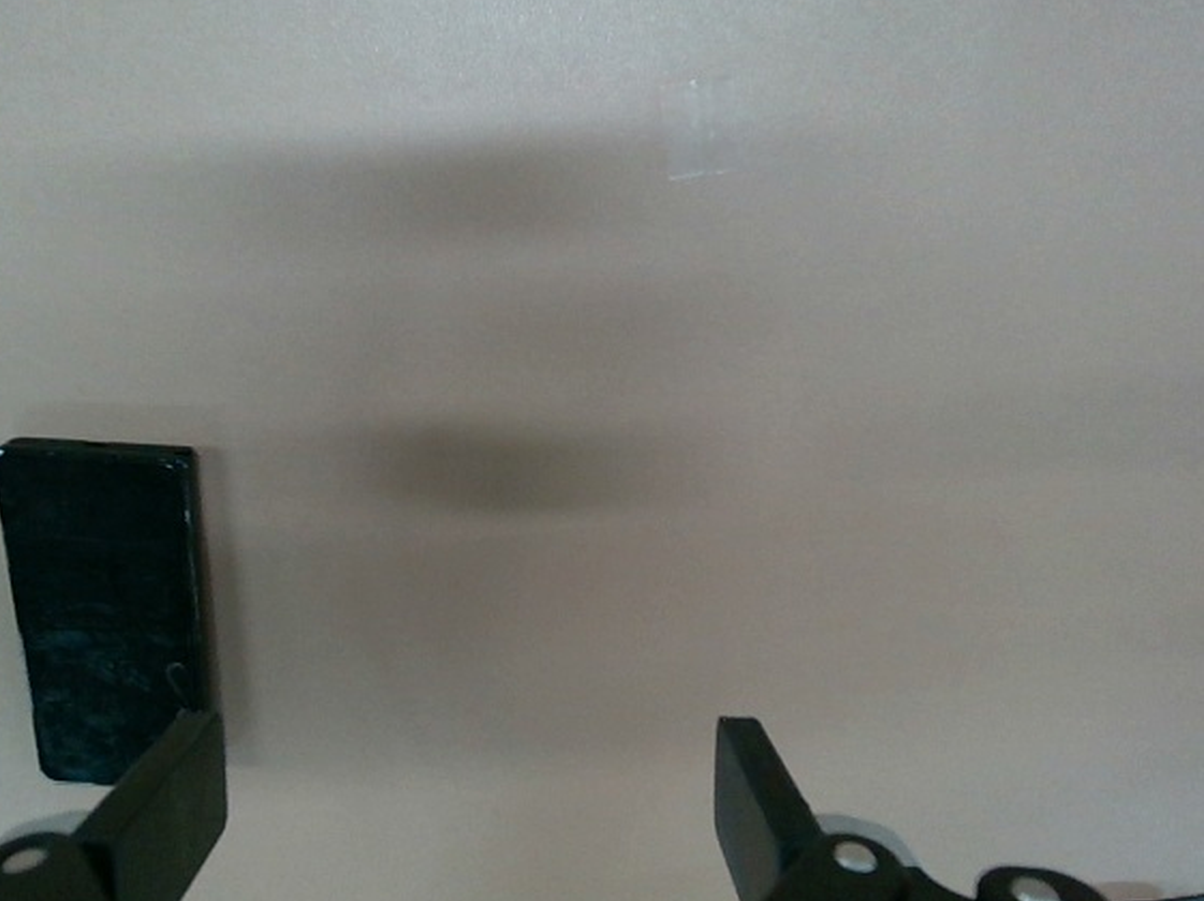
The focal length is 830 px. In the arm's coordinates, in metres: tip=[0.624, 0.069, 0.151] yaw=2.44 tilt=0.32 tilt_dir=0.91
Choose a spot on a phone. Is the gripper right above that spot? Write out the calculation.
Phone: at (99, 518)
Spot straight below the gripper: (488, 418)
Gap right in the image ≈ -0.147 m
Gap up in the image ≈ -0.031 m
Image right, in the arm's axes = (cos(yaw), sin(yaw)) = (cos(2.44), sin(2.44)) = (-0.764, 0.645)
Image up, in the arm's axes = (-sin(yaw), cos(yaw)) = (-0.645, -0.764)
Move = gap right × image right + gap up × image up = -0.147 × (-0.764, 0.645) + (-0.031) × (-0.645, -0.764) = (0.132, -0.071) m
New position = tip + move = (0.624, 0.069) + (0.132, -0.071) = (0.756, -0.002) m
Length of the move = √(0.132² + (-0.071)²) = 0.150 m
Lined up (within 0.02 m)? 0.150 ≥ 0.02, so no
